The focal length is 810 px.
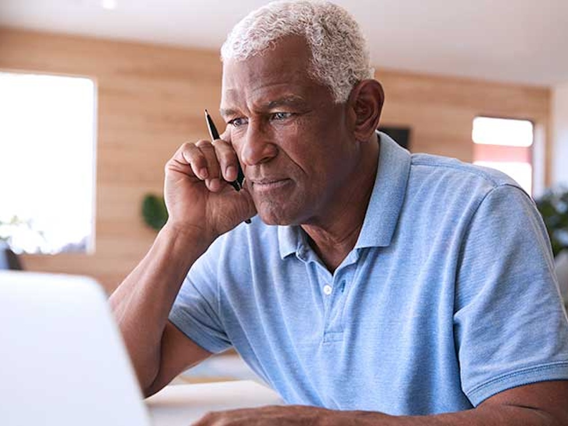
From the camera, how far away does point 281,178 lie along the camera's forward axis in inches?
46.8

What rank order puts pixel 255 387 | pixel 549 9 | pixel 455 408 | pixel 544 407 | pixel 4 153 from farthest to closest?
pixel 4 153
pixel 549 9
pixel 255 387
pixel 455 408
pixel 544 407

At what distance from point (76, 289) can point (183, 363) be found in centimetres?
89

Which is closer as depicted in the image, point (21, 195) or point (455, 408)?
point (455, 408)

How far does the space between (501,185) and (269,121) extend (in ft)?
1.11

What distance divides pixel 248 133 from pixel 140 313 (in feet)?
1.05

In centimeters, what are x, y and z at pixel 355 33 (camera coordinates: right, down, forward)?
(10, -26, 120)

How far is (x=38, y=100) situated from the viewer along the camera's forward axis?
7.58 meters

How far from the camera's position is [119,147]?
25.4 ft

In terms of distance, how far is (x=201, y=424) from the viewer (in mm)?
739

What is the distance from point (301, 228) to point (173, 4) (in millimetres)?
5473

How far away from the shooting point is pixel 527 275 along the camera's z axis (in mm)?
997

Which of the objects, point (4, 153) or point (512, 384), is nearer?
point (512, 384)

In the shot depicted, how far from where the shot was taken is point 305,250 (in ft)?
4.17

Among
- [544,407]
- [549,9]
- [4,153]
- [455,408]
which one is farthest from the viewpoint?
[4,153]

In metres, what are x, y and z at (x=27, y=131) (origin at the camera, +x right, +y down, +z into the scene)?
(-2.33, -0.74, 7.50)

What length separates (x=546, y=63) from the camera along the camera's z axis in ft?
27.6

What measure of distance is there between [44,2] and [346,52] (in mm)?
5867

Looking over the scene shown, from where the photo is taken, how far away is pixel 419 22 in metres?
6.83

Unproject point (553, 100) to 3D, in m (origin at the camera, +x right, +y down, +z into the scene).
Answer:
(3.28, -1.37, 9.78)

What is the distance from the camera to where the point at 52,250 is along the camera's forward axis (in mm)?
7546

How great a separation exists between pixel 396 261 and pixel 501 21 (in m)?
6.03

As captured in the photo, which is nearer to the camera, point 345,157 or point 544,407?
point 544,407
